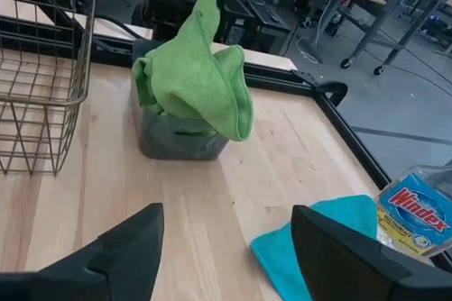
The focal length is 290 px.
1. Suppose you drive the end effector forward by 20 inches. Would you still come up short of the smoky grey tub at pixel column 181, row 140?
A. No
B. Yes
A
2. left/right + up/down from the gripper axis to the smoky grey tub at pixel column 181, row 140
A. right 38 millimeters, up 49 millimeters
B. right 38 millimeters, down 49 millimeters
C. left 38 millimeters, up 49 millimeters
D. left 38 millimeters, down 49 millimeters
D
